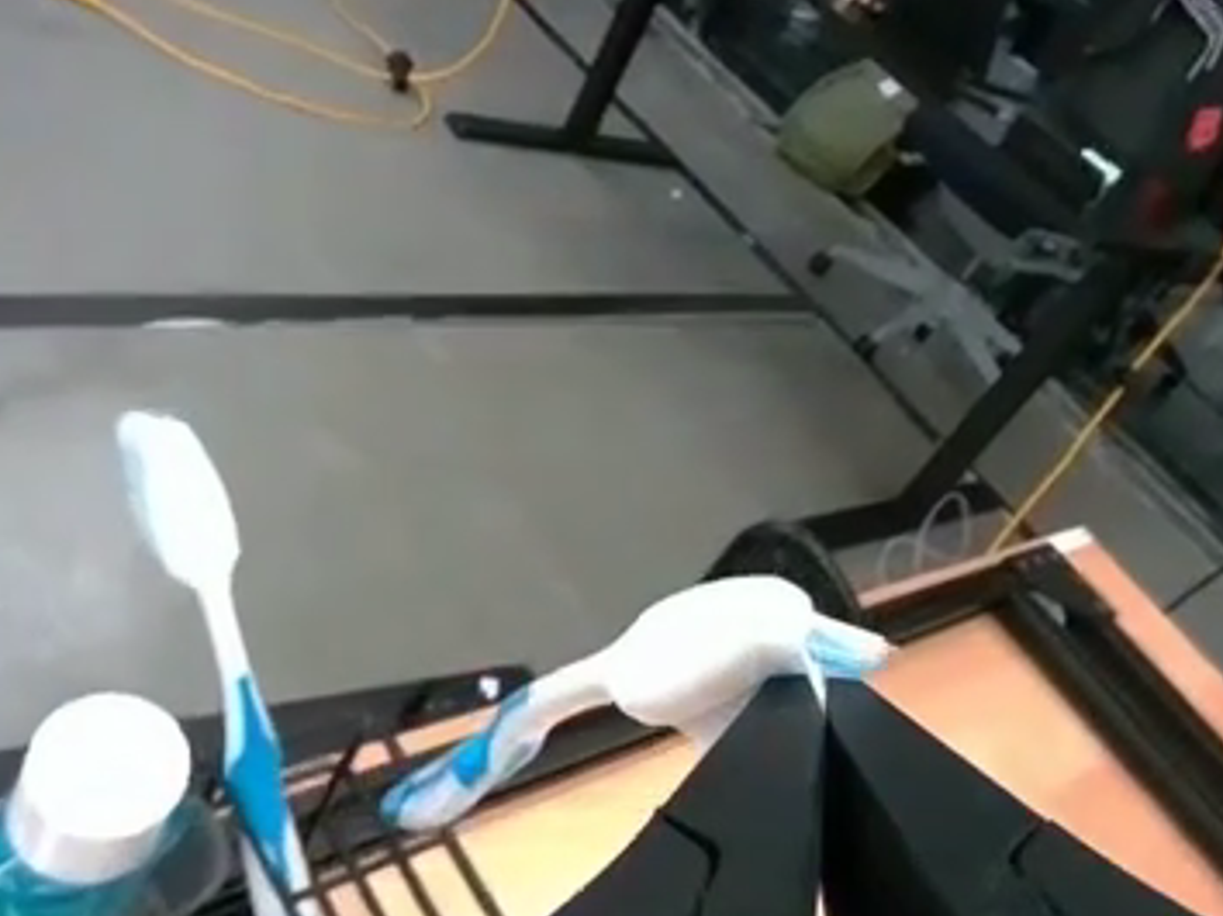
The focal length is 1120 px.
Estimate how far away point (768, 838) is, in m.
0.072
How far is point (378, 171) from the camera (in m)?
2.387
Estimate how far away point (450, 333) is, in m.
2.092
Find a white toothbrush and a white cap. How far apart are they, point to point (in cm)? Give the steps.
White toothbrush: pixel (177, 489), depth ~ 18.6 cm
White cap: pixel (108, 762), depth ~ 16.7 cm
Offset in the image plane ~ 4.2 cm
Depth offset = 18.6 - 16.7 = 1.9 cm
Distance = sqrt(offset in the image plane**2 + depth offset**2) = sqrt(4.2**2 + 1.9**2) = 4.6 cm
